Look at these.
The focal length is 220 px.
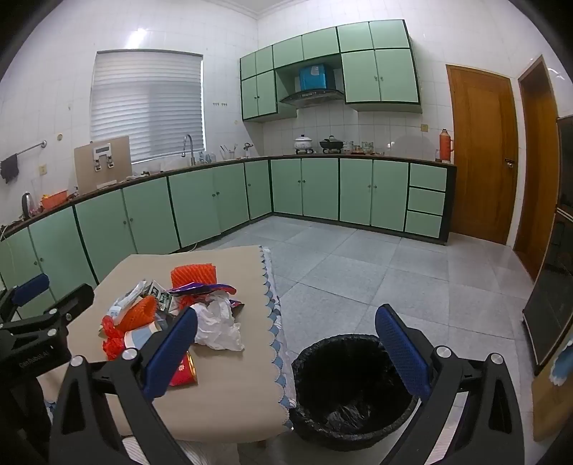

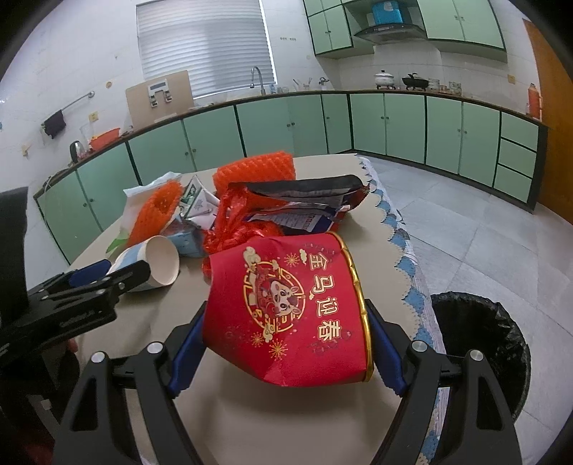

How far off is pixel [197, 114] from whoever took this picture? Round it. approx. 1.3 m
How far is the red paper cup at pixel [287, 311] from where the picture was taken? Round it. approx. 0.1 m
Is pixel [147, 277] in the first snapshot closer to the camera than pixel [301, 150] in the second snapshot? yes
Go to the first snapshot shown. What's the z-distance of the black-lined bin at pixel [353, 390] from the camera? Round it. approx. 0.6 m
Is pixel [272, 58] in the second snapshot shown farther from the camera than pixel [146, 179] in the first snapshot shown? yes
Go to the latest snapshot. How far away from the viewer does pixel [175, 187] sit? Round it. approx. 0.2 m
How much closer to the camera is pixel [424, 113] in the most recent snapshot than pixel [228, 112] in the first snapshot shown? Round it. 1.1 m
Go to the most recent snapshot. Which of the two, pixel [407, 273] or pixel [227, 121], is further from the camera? pixel [227, 121]
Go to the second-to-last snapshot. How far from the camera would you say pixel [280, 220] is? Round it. approx. 2.7 m
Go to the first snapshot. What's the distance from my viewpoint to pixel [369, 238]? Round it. approx. 2.0 m
